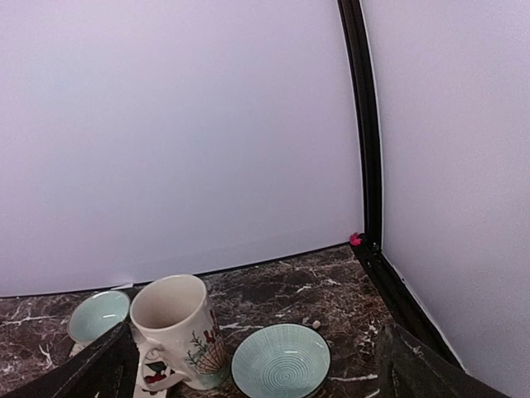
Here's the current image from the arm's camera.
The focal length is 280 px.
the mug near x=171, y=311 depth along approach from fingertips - 170 mm
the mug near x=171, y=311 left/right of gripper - left
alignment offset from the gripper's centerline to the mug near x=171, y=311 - 107 mm to the left / 176 mm down
